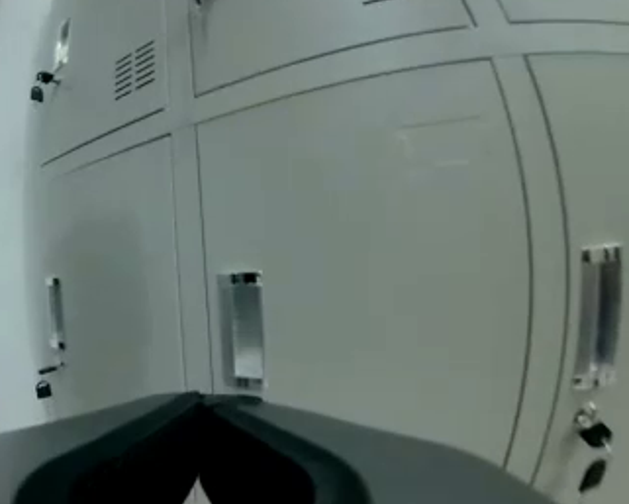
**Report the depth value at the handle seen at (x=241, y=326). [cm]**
Depth: 25.2 centimetres.

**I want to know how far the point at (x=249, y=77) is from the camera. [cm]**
The camera is 24.8 centimetres from the point at (x=249, y=77).

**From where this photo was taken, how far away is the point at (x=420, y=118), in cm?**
Approximately 22.3 centimetres.

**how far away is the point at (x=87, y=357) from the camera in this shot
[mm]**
Close to 292 millimetres.

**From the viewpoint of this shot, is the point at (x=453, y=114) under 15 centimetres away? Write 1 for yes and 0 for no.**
0

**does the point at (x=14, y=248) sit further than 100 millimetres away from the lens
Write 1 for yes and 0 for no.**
1

